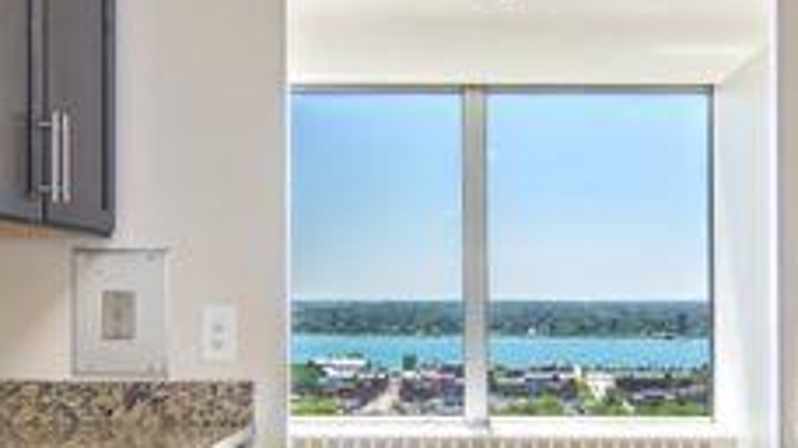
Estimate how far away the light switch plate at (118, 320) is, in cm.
307.6
